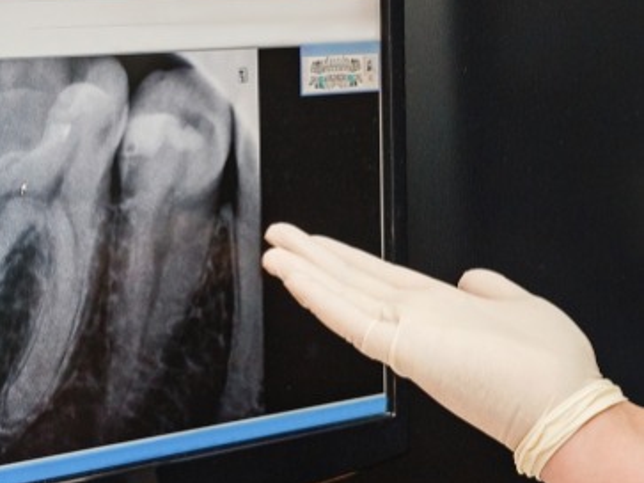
Quick one: depth of the glove cuff @ (563, 425), in m?
It's about 1.11 m away.
Let me know whether the white latex glove @ (455, 341) is farther from the camera than 0.5 m.
Yes.
How far back from the lens is the spot at (197, 59), in m?
Roughly 1.22 m from the viewpoint.
I'm checking: the spot at (220, 89) further than 3 m from the camera?
No.
Find the depth of the spot at (382, 174). Answer in m.
I'd say 1.31 m.
From the camera, how far is the spot at (144, 192), in m?
1.22 m from the camera.
